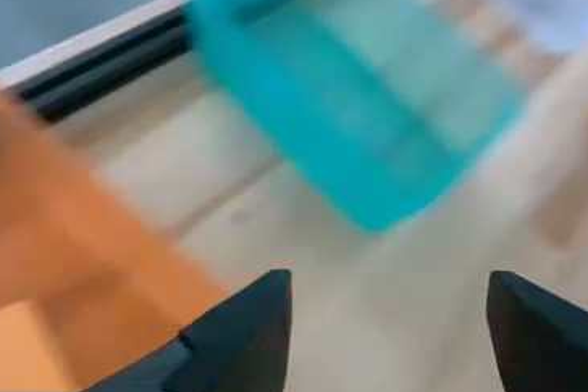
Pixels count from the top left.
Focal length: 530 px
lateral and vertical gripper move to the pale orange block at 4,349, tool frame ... left 151 millimeters, down 71 millimeters
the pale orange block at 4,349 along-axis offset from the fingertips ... 81 millimeters
